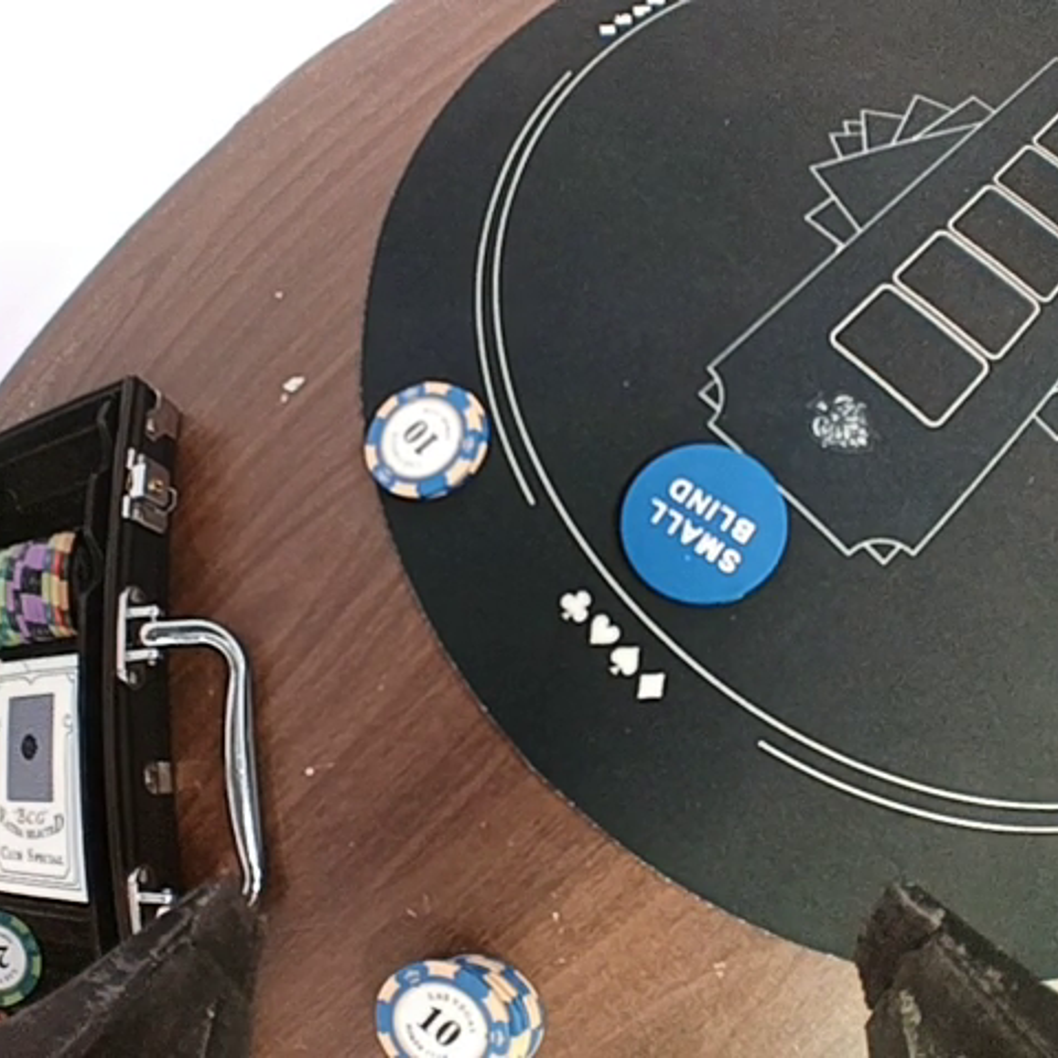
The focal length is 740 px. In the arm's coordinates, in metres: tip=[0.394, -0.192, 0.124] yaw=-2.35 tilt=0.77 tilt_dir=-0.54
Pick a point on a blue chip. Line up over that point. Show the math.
Blue chip: at (704, 519)
Spot straight below the gripper: (646, 858)
Gap right in the image ~ 0.020 m
Gap up in the image ~ 0.097 m
Image right, in the arm's axes = (cos(yaw), sin(yaw)) = (cos(-2.35), sin(-2.35)) = (-0.703, -0.711)
Image up, in the arm's axes = (-sin(yaw), cos(yaw)) = (0.711, -0.703)
Move = gap right * image right + gap up * image up = 0.020 * (-0.703, -0.711) + 0.097 * (0.711, -0.703) = (0.055, -0.082) m
Target = tip + move = (0.394, -0.192) + (0.055, -0.082) = (0.449, -0.274) m
Distance to move = sqrt(0.055**2 + (-0.082)**2) = 0.099 m
Lined up to begin with (within 0.02 m)? 0.099 >= 0.02, so no
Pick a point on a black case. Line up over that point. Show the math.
Black case: at (117, 486)
Spot straight below the gripper: (646, 858)
Gap right in the image ~ -0.177 m
Gap up in the image ~ 0.115 m
Image right, in the arm's axes = (cos(yaw), sin(yaw)) = (cos(-2.35), sin(-2.35)) = (-0.703, -0.711)
Image up, in the arm's axes = (-sin(yaw), cos(yaw)) = (0.711, -0.703)
Move = gap right * image right + gap up * image up = -0.177 * (-0.703, -0.711) + 0.115 * (0.711, -0.703) = (0.206, 0.045) m
Target = tip + move = (0.394, -0.192) + (0.206, 0.045) = (0.600, -0.147) m
Distance to move = sqrt(0.206**2 + 0.045**2) = 0.211 m
Lined up to begin with (within 0.02 m)? 0.211 >= 0.02, so no
